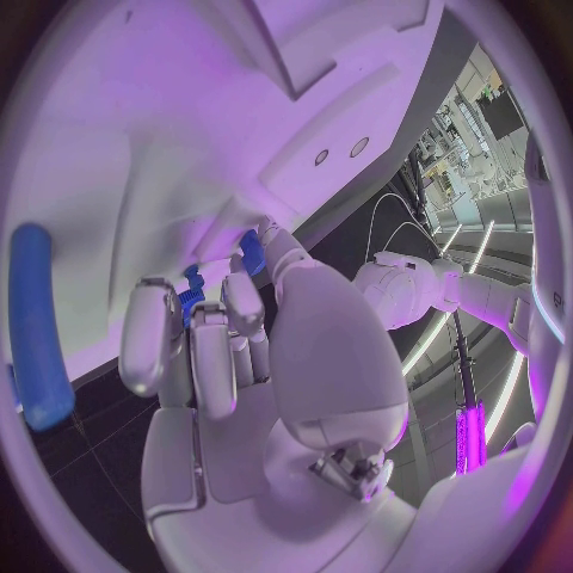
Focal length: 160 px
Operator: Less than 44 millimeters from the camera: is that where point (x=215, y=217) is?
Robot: no
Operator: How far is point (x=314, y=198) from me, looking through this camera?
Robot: about 172 millimeters
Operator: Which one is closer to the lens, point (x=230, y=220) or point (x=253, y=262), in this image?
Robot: point (x=230, y=220)
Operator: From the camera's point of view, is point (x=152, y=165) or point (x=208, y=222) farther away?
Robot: point (x=208, y=222)
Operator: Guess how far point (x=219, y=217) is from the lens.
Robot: about 99 millimeters
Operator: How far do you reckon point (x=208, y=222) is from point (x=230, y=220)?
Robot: about 15 millimeters
